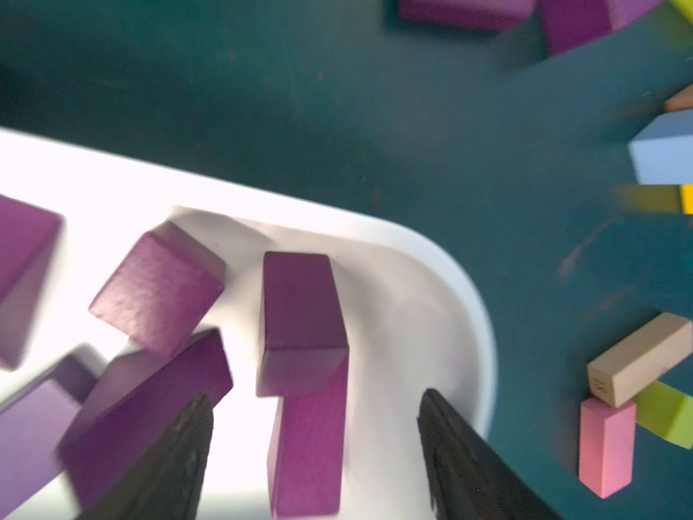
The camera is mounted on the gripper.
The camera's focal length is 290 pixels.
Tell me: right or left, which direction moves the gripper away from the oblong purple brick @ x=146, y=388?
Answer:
right
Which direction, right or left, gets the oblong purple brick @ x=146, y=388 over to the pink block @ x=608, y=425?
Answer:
right
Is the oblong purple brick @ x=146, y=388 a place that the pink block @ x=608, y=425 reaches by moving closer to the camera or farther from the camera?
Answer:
closer
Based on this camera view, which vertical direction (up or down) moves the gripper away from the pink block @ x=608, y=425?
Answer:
up
